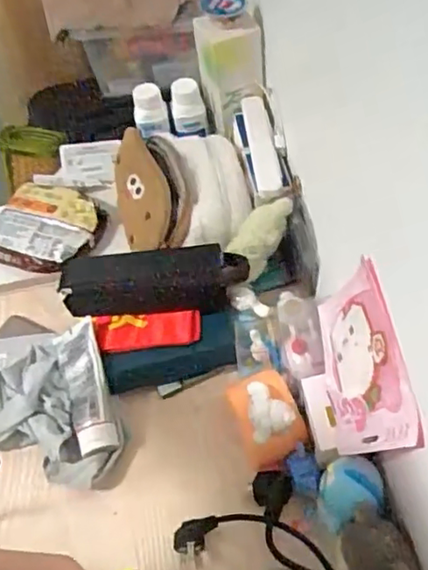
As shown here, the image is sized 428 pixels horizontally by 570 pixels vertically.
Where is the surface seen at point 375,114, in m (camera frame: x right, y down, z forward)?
(0.216, -0.229, 0.775)

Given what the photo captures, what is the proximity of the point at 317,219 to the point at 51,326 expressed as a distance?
44.0 centimetres

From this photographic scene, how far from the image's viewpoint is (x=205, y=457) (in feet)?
2.153

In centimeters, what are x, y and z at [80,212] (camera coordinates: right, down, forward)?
(-18.2, -10.0, 81.5)

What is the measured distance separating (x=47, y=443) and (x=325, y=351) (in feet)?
1.076

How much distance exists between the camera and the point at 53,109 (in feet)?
4.238

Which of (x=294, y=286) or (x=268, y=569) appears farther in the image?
(x=294, y=286)

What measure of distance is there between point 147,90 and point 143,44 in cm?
26.5

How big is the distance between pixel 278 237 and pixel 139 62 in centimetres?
57.1

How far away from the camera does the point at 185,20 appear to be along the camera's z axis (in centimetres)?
101.9

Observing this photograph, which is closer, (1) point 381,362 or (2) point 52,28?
(1) point 381,362

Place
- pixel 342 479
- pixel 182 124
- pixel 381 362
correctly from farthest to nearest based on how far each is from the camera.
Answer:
pixel 182 124 → pixel 342 479 → pixel 381 362

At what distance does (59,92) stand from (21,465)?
81.5 cm

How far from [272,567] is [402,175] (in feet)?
1.780

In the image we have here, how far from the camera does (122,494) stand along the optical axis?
65.3 cm

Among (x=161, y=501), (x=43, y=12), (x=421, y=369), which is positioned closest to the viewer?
(x=161, y=501)

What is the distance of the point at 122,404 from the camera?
698mm

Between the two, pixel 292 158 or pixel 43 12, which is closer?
pixel 292 158

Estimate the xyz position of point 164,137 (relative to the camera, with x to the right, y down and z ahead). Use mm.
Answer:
(-71, -209, 834)

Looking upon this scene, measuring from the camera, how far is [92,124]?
4.256 ft

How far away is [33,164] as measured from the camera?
1.052 meters

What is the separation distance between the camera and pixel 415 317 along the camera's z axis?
956 mm

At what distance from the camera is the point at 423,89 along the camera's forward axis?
2.427ft
